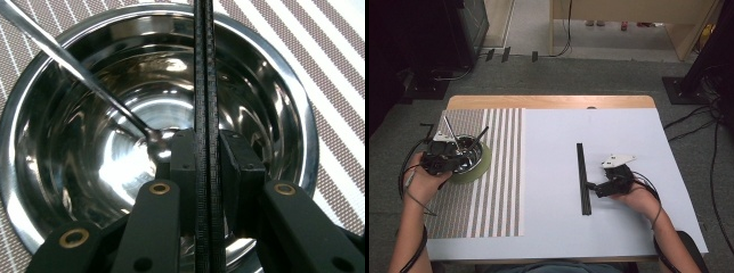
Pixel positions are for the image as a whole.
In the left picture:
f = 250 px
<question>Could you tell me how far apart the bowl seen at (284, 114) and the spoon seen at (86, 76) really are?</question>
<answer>98 millimetres or so.</answer>
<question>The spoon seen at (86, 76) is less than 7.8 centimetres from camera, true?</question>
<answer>No</answer>
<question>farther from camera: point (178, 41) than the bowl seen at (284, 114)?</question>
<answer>Yes</answer>
